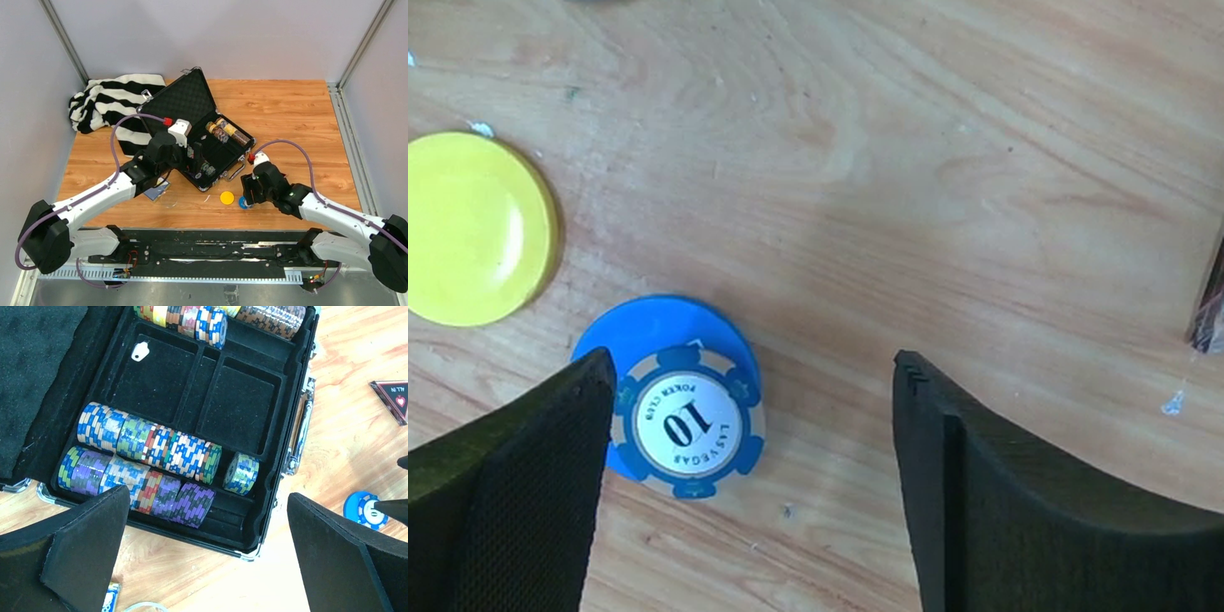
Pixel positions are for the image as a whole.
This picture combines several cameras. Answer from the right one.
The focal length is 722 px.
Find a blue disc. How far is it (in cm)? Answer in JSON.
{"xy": [650, 323], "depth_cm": 18.2}
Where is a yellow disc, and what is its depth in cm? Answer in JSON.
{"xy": [462, 227], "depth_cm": 18.2}
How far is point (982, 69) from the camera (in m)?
0.17
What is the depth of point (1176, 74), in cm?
16.9
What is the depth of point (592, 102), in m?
0.18
